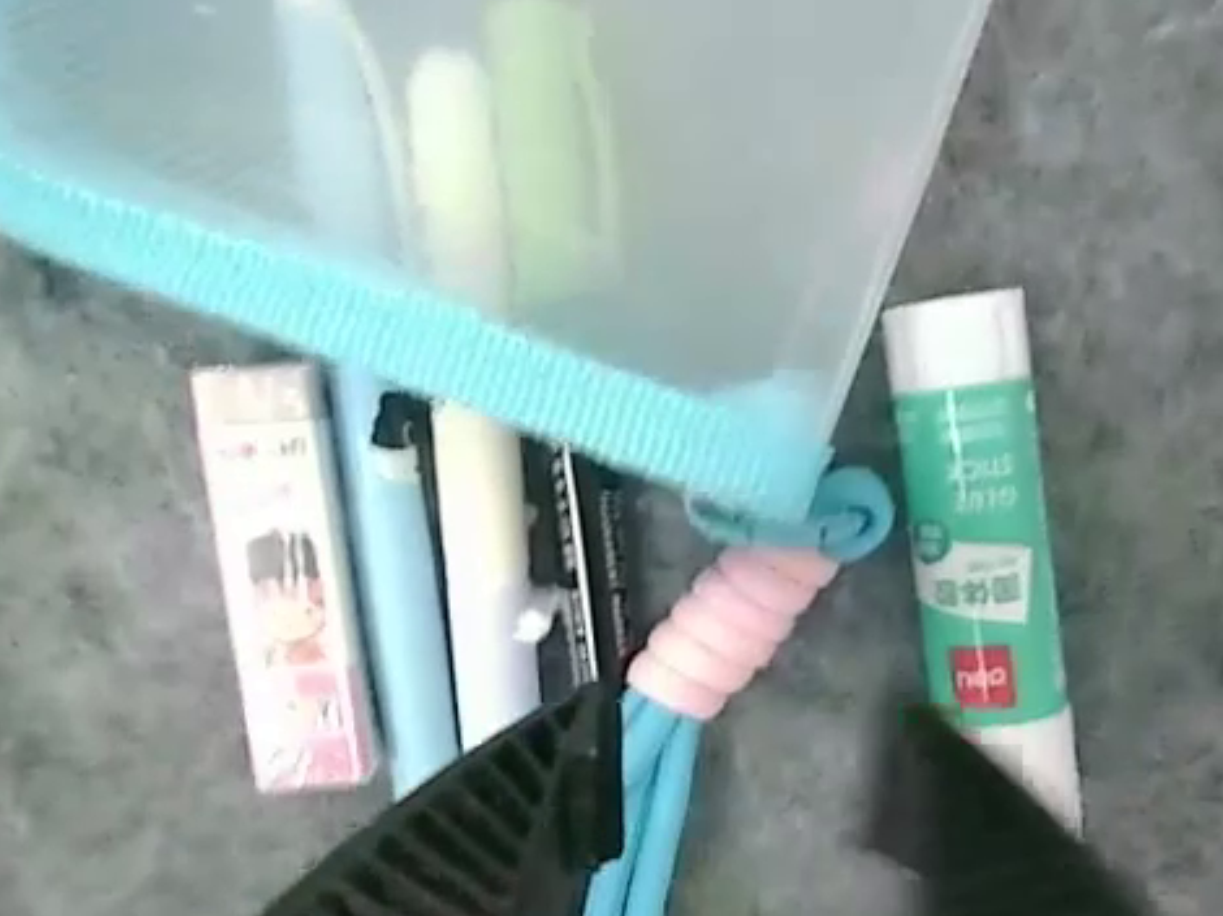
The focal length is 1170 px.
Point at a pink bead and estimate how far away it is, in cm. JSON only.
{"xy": [729, 628], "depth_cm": 17.0}
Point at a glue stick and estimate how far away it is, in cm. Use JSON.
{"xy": [982, 539], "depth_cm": 17.1}
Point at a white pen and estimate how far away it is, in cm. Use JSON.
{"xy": [485, 565], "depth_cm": 17.5}
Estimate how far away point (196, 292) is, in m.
0.14
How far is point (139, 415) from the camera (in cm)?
17.8
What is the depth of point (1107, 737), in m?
0.18
